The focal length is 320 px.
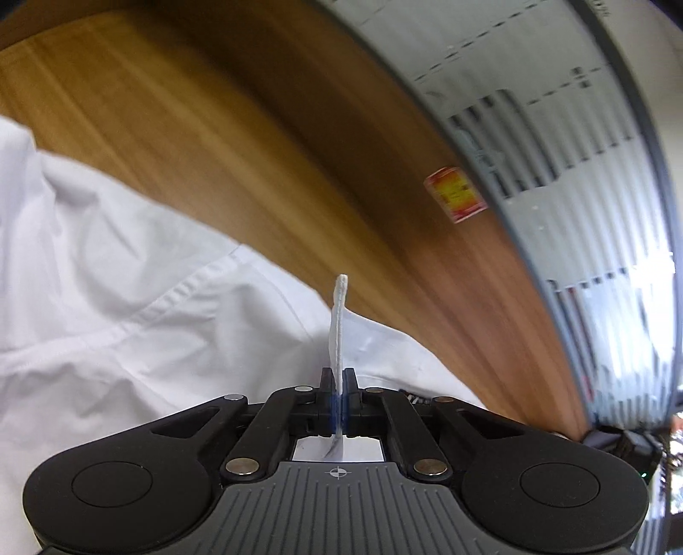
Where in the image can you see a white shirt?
(107, 273)

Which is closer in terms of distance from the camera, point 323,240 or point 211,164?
point 211,164

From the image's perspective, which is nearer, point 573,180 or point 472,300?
point 573,180

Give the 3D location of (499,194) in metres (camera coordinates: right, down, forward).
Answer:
(0.177, -0.106, 0.316)

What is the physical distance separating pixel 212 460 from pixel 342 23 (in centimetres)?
36.0

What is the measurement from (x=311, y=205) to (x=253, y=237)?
0.271 feet

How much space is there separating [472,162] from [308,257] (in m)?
0.203

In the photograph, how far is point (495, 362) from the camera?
1.522ft

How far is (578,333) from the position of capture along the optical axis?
386mm

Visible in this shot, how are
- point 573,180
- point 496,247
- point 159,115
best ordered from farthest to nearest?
point 496,247 > point 573,180 > point 159,115

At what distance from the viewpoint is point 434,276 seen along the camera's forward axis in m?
0.404

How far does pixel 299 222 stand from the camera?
0.283 metres

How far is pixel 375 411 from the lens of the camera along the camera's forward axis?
0.314 ft

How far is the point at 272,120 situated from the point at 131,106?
0.156 metres

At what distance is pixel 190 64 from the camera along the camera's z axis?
245 mm

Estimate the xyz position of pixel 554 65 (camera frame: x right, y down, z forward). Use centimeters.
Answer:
(20.9, -22.2, 20.0)

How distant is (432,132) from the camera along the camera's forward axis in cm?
29.5

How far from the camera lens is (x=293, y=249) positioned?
26.8cm
